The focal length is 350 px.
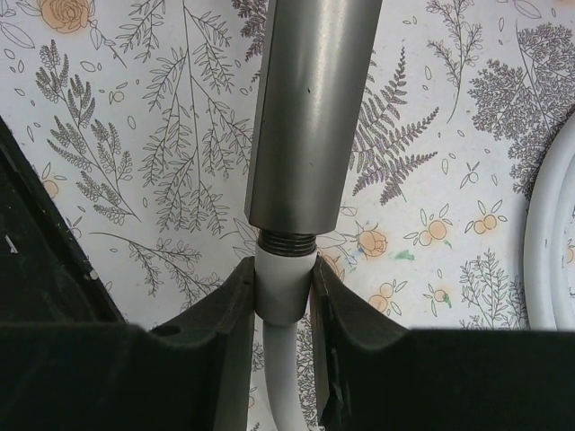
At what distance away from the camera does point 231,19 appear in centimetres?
20.8

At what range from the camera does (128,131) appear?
205 mm

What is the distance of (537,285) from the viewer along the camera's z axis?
222mm

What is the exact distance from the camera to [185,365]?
0.046m

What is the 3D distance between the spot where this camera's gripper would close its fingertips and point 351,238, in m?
0.083

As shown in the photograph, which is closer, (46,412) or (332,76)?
(46,412)

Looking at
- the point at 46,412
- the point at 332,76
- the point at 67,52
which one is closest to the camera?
the point at 46,412

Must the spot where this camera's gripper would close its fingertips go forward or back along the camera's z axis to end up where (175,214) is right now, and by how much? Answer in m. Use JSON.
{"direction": "forward", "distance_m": 0.061}

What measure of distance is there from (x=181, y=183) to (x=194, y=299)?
2.76 inches

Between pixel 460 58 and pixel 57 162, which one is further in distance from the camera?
pixel 460 58

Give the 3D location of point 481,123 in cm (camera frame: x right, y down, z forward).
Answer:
(12.5, -6.2, 22.6)

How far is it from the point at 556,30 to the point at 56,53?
1.020ft

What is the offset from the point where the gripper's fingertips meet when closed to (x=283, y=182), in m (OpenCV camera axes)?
(0.000, -0.031, -0.038)

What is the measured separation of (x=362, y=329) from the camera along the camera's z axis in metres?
0.075

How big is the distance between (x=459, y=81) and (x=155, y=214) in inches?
8.14

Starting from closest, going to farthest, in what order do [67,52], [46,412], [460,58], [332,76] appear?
[46,412] < [332,76] < [67,52] < [460,58]

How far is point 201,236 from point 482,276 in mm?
183

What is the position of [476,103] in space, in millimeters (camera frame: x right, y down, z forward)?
(122, -75, 225)

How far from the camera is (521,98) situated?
22.8 centimetres

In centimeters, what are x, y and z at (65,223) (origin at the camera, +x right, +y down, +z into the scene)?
(-13.1, 0.2, 20.6)

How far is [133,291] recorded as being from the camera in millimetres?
209

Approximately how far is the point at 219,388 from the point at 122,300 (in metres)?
0.169

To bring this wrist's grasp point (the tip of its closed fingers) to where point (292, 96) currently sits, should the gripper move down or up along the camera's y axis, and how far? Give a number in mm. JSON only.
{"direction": "up", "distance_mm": 56}

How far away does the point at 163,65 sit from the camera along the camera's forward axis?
0.205 meters

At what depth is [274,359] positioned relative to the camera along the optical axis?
0.440 feet

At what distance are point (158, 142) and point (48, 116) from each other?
6.3cm
